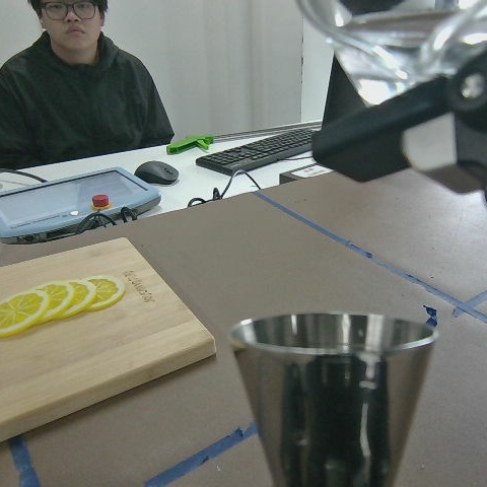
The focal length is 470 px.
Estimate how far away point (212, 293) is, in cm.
49.9
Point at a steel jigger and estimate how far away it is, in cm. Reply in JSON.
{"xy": [334, 397], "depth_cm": 12.3}
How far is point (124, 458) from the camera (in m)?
0.318
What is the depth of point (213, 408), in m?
0.358
